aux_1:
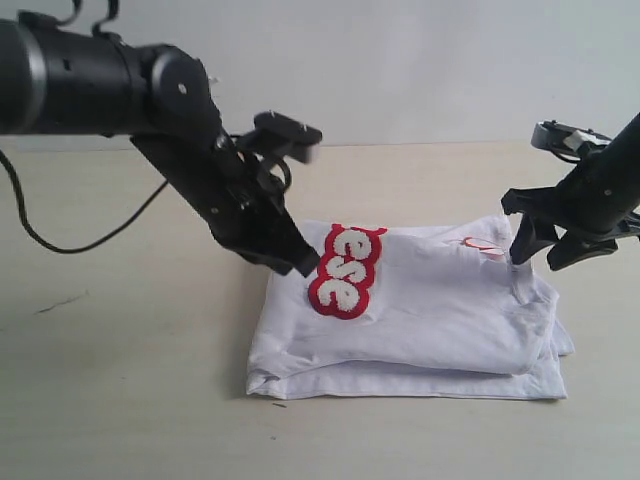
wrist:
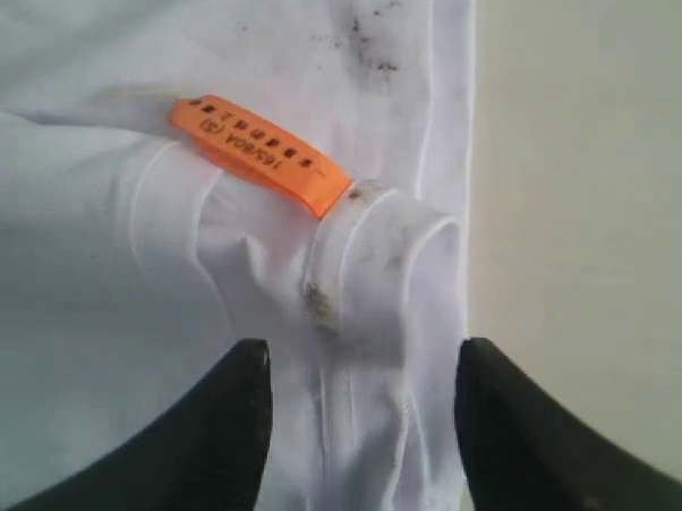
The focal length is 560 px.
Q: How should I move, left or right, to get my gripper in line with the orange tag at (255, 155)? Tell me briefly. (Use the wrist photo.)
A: Left, as far as I can tell.
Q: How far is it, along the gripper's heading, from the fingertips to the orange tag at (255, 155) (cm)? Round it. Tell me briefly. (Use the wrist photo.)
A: 4 centimeters forward.
